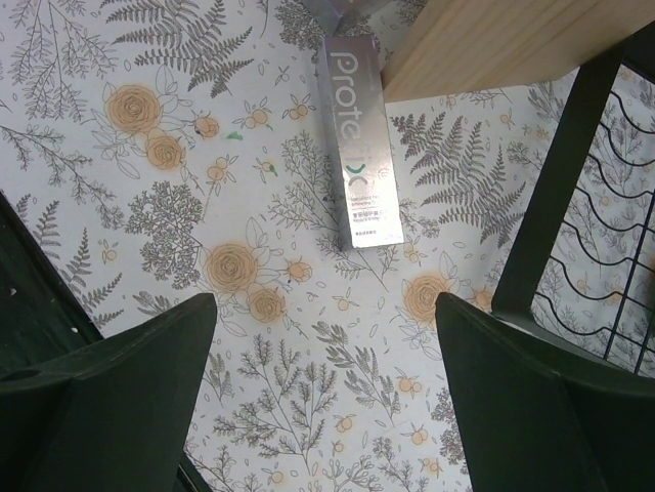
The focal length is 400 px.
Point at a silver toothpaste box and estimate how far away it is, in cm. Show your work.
Pixel: (358, 154)
Endpoints: (342, 37), (373, 246)
Size in the image = √((373 − 342)² + (246 − 37)²) = 211 px
True size ≈ 16.6 cm
Distance from the camera = focal length × true size ÷ size in the image = 400 × 16.6 ÷ 211 = 31.5 cm
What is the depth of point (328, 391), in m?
0.34
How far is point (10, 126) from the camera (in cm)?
29.8
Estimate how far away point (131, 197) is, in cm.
31.3
